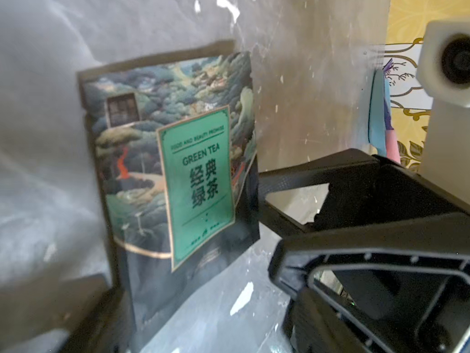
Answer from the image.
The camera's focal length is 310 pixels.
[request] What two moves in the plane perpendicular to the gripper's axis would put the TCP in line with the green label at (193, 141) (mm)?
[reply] Left: 5 mm; up: 34 mm.
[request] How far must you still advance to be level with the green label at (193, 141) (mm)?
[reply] 38 mm.
